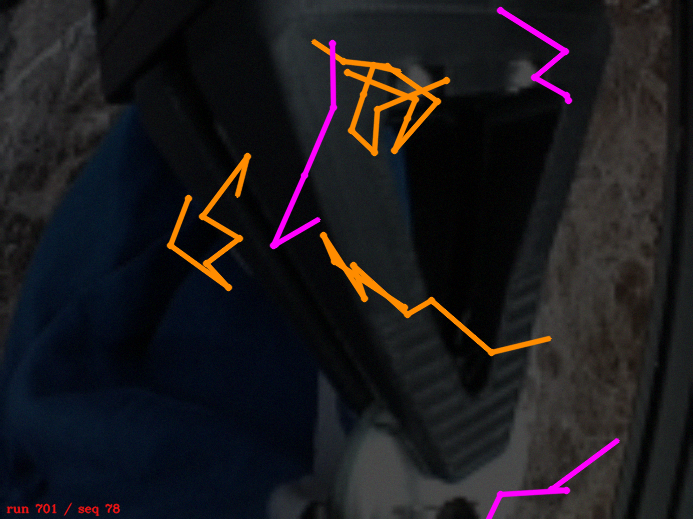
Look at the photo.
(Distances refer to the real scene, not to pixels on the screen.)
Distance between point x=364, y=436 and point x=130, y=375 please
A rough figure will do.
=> It's about 0.16m.
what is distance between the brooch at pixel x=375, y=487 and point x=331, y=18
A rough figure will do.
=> I get 0.07m.
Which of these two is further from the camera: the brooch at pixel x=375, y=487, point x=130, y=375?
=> Point x=130, y=375 is deeper.
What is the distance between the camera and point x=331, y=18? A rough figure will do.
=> 0.06m.
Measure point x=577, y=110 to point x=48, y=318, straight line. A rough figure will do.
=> I get 0.21m.
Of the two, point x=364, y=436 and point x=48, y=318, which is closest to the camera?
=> It looks like point x=364, y=436 is nearer.
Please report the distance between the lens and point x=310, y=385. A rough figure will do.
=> About 0.20m.
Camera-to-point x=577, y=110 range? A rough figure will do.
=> 0.09m from the camera.
